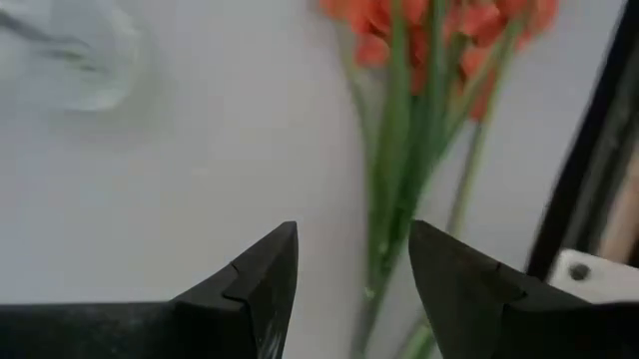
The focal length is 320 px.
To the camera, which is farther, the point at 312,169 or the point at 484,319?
the point at 312,169

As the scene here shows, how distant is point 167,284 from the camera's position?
0.190 meters

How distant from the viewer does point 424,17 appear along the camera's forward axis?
16.4 centimetres

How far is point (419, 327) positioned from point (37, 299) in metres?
0.229

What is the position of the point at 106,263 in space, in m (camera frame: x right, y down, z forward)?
(-0.127, 0.050, 0.191)

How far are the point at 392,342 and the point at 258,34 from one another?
0.630ft

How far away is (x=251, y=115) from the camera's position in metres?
0.181

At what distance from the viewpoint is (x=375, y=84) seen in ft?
0.582

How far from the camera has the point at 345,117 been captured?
7.06 inches

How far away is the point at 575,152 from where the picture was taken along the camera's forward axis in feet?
0.558

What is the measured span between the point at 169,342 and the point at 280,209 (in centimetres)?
14.9

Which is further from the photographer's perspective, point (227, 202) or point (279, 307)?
point (227, 202)

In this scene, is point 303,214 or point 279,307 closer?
point 279,307

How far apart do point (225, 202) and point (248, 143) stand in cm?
3.7

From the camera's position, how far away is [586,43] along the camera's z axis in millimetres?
166

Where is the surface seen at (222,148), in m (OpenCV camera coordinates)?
(-0.055, -0.018, 0.183)

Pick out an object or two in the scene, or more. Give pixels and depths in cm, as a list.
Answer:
- red spray (429,60): 16.7 cm

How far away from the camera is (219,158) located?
0.184 metres
